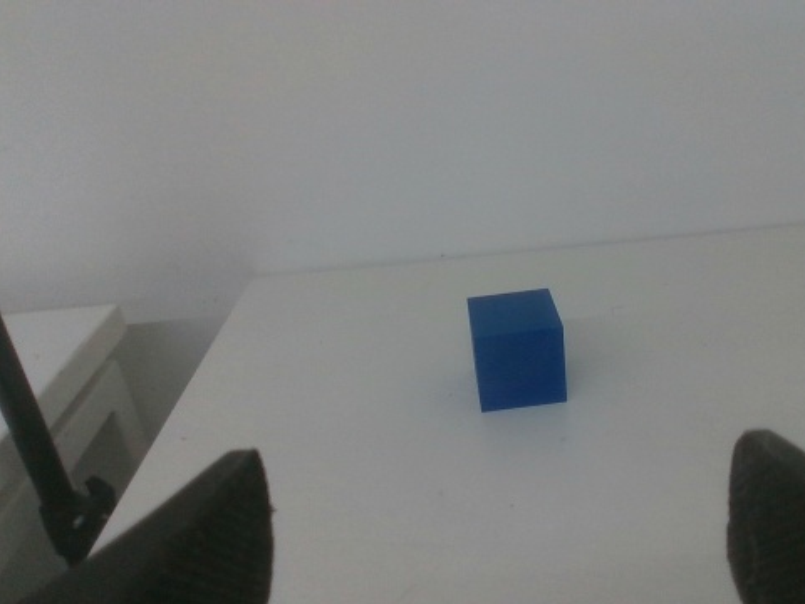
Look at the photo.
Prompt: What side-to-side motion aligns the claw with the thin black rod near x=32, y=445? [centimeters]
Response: My estimate is 25.3 centimeters to the left.

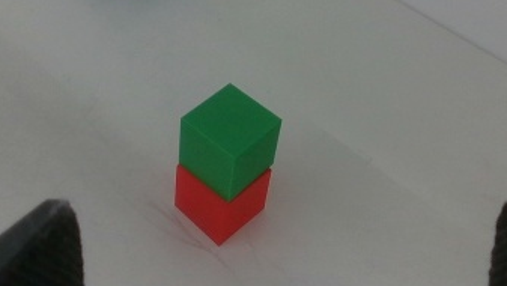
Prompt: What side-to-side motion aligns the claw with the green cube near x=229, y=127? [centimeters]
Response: My estimate is 2.5 centimeters to the left.

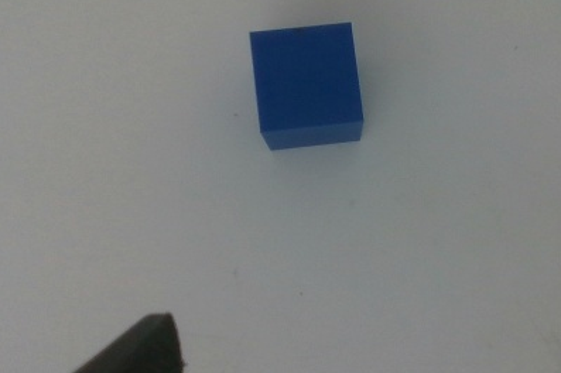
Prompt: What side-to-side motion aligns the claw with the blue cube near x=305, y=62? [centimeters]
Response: My estimate is 3.0 centimeters to the left.

